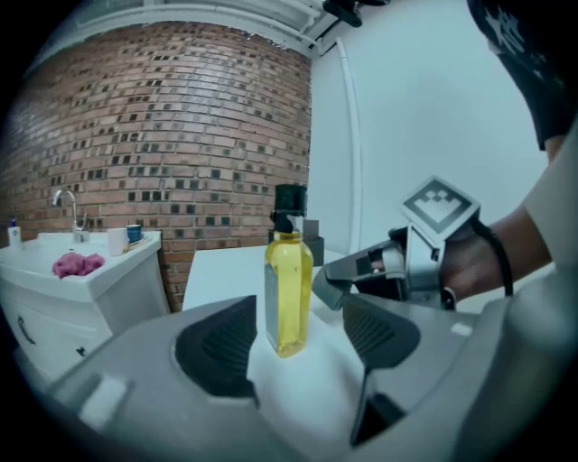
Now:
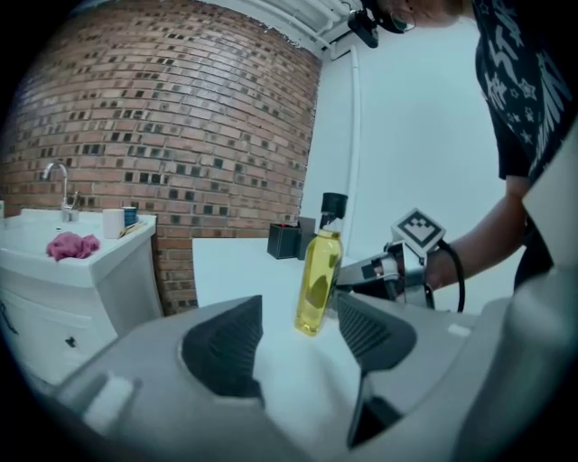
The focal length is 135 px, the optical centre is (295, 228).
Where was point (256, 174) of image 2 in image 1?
[256, 180]
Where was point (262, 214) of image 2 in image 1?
[266, 220]
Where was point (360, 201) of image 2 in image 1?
[368, 196]
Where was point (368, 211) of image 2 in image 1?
[378, 206]
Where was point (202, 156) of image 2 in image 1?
[199, 169]
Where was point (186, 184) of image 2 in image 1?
[186, 198]
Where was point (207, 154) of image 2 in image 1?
[203, 166]
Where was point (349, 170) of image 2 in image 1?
[351, 163]
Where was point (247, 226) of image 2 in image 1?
[252, 234]
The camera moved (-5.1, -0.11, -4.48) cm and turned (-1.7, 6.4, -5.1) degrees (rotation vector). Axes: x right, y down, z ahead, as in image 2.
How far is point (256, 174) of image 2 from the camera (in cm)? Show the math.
In image 1: (256, 180)
Lens distortion: small
With the camera's turn undone = (256, 180) rotated by (1.7, -6.4, 5.1) degrees = (243, 169)
Parallax in x = 243 - 256 = -13 px
Pixels from centre = 243 - 295 = -52 px
Depth = (focal length * move right - pixels from centre * move ahead) / parallax = (135 * (-5.1) - (-52) * (-4.48)) / (-13) = (-688.5 - 232.96) / (-13) = -921.46 / (-13) = 70.9 cm
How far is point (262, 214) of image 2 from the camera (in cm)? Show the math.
In image 1: (266, 220)
Lens distortion: small
With the camera's turn undone = (266, 220) rotated by (1.7, -6.4, 5.1) degrees = (251, 212)
Parallax in x = 251 - 262 = -11 px
Pixels from centre = 251 - 295 = -44 px
Depth = (focal length * move right - pixels from centre * move ahead) / parallax = (135 * (-5.1) - (-44) * (-4.48)) / (-11) = (-688.5 - 197.12) / (-11) = -885.62 / (-11) = 80.5 cm
